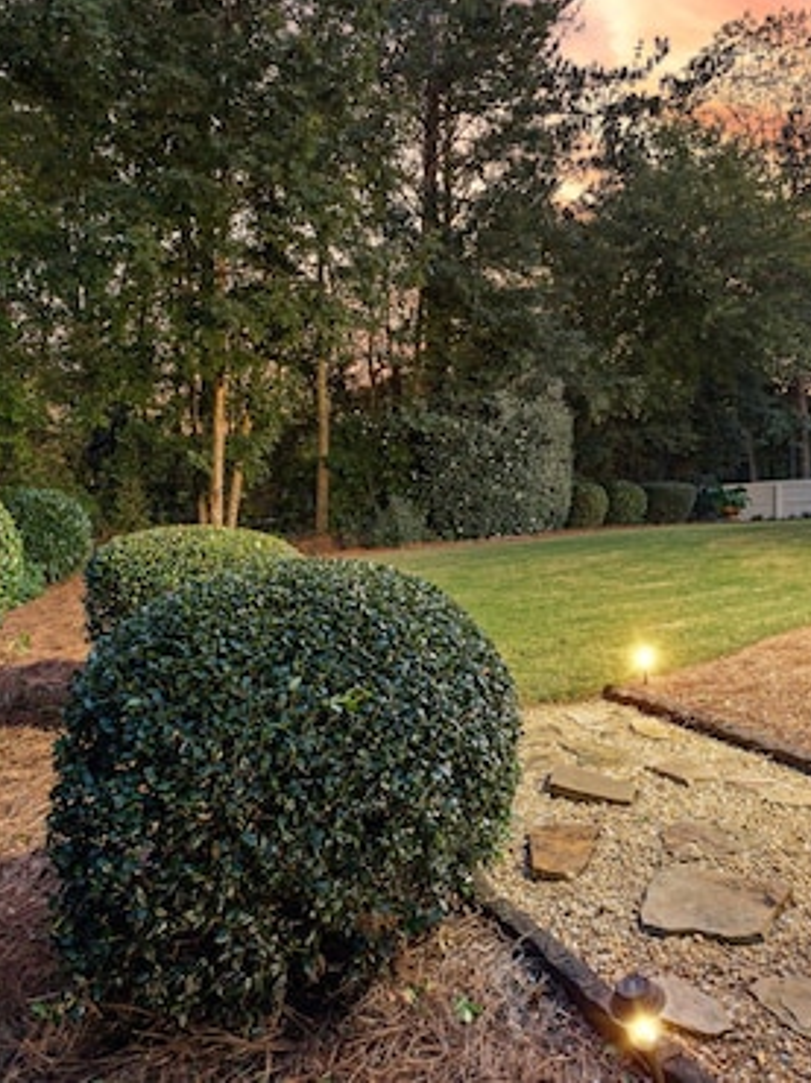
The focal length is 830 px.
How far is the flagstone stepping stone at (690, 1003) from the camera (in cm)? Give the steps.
Endpoints: (655, 979), (735, 1026)
Actual size ≈ 20.9 cm
Size in the image = √((735 − 655)² + (1026 − 979)²) = 93 px
Distance = focal length × actual size / size in the image = 830 × 20.9 / 93 = 186.5 cm
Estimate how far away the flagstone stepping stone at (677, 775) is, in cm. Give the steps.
Endpoints: (647, 766), (714, 780)
Actual size ≈ 28.2 cm
Size in the image = √((714 − 647)² + (780 − 766)²) = 68 px
Distance = focal length × actual size / size in the image = 830 × 28.2 / 68 = 344.2 cm
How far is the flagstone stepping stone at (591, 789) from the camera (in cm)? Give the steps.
Endpoints: (545, 780), (638, 792)
Actual size ≈ 36.0 cm
Size in the image = √((638 − 545)² + (792 − 780)²) = 94 px
Distance = focal length × actual size / size in the image = 830 × 36.0 / 94 = 317.9 cm
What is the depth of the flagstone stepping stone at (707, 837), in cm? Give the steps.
Endpoints: (661, 846), (745, 846)
Actual size ≈ 27.9 cm
Size in the image = 745 − 661 = 84 px
Distance = focal length × actual size / size in the image = 830 × 27.9 / 84 = 275.7 cm
